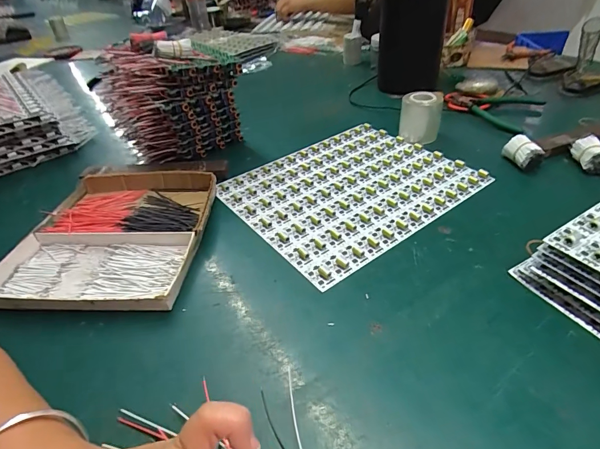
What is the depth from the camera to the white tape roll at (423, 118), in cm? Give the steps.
Opposite edges: (420, 91), (420, 145)
Actual size across the line of sight ≈ 8.2 cm
Size in pixels = 145 - 91 = 54 px
Focal length ≈ 370 px
Depth = focal length * actual size / size in pixels = 370 * 8.2 / 54 = 56.2 cm
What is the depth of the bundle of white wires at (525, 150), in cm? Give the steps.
Opposite edges: (509, 140), (540, 162)
Actual size across the line of sight ≈ 5.0 cm
Size in pixels = sqrt((540 - 509)^2 + (162 - 140)^2) = 38 px
Depth = focal length * actual size / size in pixels = 370 * 5.0 / 38 = 48.7 cm
